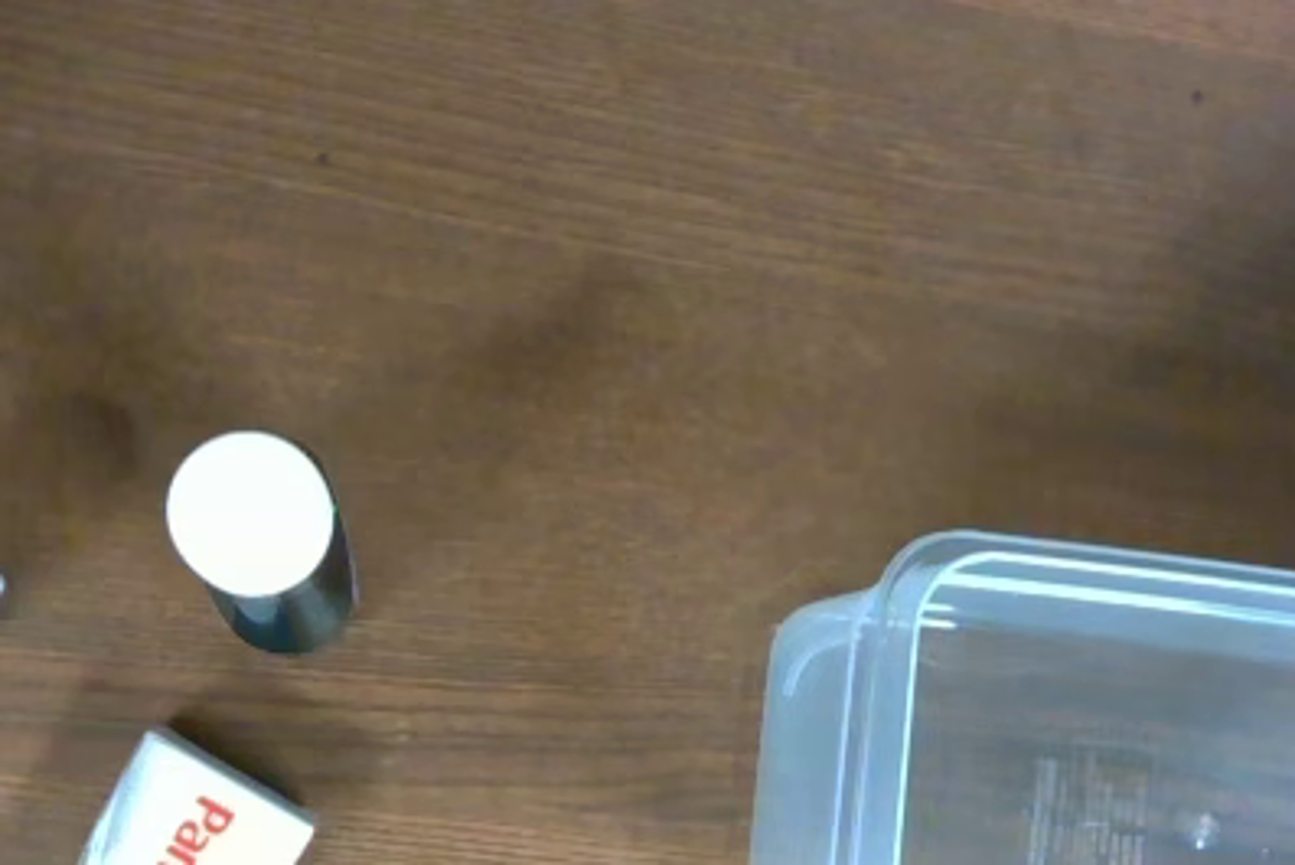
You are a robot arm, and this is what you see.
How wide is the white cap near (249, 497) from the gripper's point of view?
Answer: 3.0 cm
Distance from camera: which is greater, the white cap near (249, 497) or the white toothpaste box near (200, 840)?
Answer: The white toothpaste box
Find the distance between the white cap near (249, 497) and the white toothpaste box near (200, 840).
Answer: 11.2 cm
